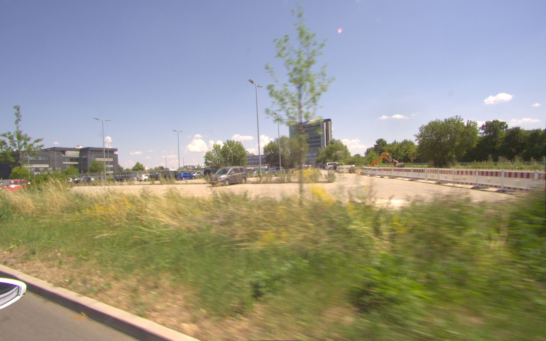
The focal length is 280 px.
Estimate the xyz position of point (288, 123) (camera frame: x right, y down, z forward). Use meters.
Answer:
(0.33, -1.10, 6.05)

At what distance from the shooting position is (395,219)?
16.7 feet

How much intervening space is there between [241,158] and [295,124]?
6640 cm

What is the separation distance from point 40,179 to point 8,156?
5234mm

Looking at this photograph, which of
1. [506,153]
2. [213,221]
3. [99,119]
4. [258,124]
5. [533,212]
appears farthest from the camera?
[506,153]

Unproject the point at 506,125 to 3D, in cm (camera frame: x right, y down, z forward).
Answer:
(5625, -1167, 6723)

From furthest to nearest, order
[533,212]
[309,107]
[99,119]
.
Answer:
[99,119], [309,107], [533,212]

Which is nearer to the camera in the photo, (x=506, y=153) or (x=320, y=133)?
(x=320, y=133)

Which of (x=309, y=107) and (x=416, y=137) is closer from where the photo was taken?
(x=309, y=107)

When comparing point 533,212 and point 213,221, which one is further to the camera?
point 213,221

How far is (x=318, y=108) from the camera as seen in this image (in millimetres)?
5608

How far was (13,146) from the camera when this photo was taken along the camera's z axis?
44.9ft

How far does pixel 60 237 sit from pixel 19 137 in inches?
446

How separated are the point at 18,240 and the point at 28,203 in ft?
16.8

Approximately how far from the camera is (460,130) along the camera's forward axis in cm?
3808

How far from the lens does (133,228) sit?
567 cm

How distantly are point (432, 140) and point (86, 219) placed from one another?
44368mm

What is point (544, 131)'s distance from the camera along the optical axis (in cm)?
5651

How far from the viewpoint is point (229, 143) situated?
236ft

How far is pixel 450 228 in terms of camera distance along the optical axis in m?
3.91

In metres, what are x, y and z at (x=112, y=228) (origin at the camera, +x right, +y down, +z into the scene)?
(-3.81, 1.21, 6.60)

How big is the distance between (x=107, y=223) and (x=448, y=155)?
42997mm

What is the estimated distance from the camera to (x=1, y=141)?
12.8m
